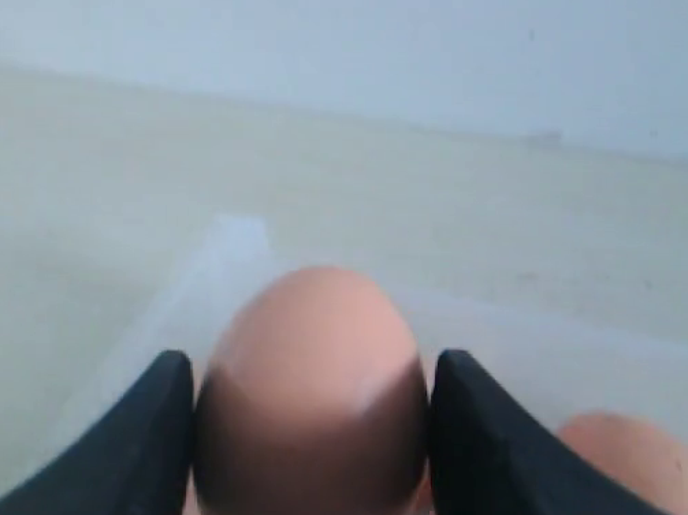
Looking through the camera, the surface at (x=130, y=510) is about 8 cm away.
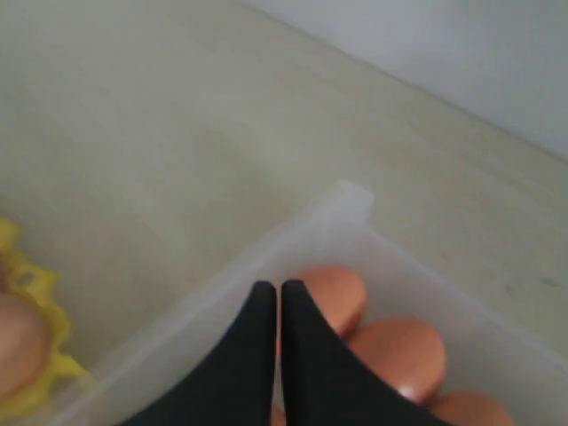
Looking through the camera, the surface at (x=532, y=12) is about 31 cm away.
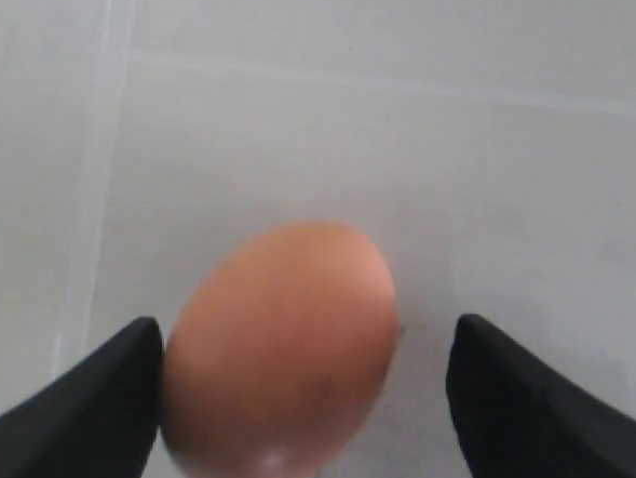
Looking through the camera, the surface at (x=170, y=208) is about 16 cm away.
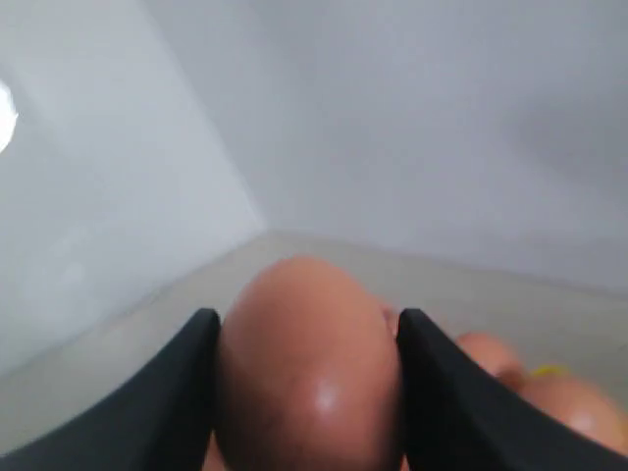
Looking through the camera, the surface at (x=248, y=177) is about 85 cm away.
